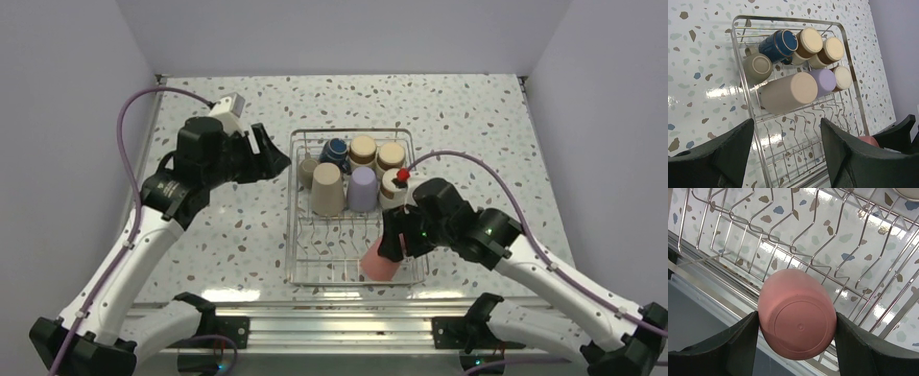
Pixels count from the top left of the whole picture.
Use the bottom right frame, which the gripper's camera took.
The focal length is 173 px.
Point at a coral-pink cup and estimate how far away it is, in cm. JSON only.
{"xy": [797, 319], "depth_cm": 11.7}
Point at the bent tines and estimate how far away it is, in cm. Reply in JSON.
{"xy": [799, 236], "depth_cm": 27.9}
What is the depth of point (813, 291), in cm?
11.8
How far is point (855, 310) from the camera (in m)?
0.28
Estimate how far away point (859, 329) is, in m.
0.10
